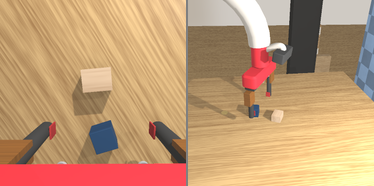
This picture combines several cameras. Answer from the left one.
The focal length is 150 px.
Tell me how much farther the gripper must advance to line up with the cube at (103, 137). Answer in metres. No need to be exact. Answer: approximately 0.01 metres
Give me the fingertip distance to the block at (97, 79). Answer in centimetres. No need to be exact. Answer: approximately 5 centimetres
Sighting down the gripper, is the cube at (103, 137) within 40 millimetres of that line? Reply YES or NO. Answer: YES
